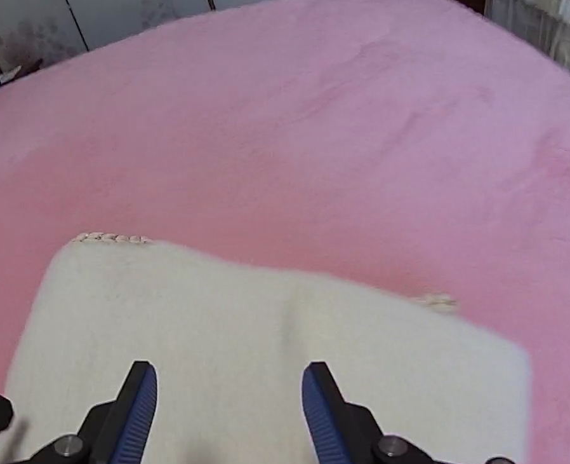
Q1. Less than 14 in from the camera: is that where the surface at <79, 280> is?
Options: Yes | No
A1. Yes

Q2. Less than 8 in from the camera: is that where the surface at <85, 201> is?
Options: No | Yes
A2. No

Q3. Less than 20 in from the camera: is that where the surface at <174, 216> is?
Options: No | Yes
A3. Yes

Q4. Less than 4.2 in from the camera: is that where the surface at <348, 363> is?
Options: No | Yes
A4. No

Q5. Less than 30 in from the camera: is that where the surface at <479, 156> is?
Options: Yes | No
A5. Yes

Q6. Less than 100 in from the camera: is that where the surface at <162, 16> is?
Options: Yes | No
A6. Yes

